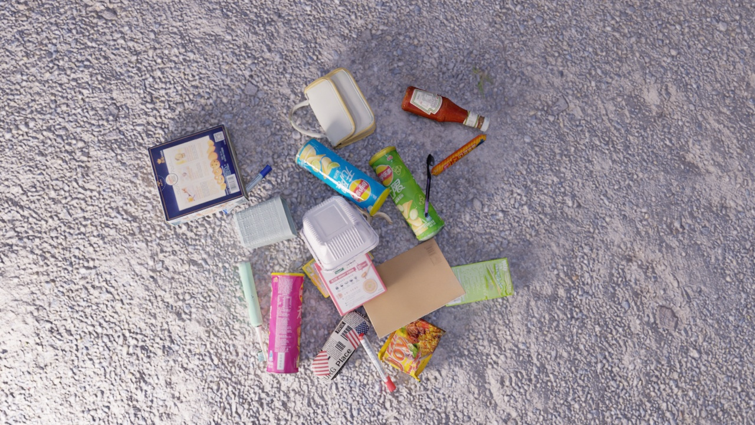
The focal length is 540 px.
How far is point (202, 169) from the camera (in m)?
1.184
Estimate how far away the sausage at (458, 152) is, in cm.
125.3
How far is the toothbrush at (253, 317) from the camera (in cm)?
118.7
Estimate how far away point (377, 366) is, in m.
1.159
